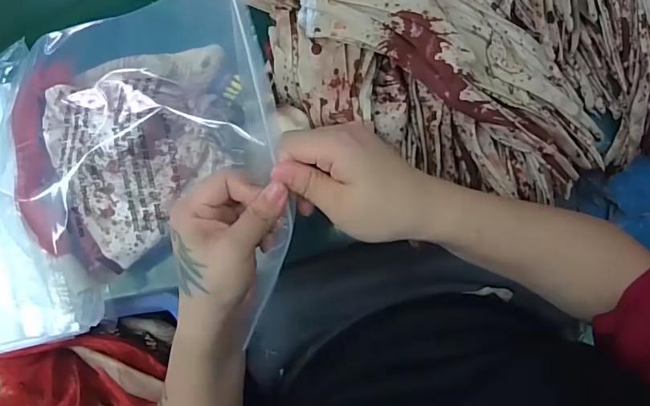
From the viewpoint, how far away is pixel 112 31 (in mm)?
431

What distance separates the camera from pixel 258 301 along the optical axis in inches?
14.69

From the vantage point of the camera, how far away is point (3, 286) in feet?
1.630

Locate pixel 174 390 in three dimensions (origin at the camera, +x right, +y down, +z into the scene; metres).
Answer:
(-0.115, 0.160, 0.380)

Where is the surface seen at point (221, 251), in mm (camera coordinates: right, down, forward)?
(-68, 33, 324)

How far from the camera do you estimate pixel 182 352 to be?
364 mm

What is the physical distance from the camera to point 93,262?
1.478 feet

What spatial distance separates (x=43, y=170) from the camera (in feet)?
1.395

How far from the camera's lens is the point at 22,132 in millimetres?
439

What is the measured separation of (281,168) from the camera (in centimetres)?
34.1

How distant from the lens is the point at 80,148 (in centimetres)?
41.6

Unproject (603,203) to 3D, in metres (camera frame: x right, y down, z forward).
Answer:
(0.725, 0.038, 1.137)
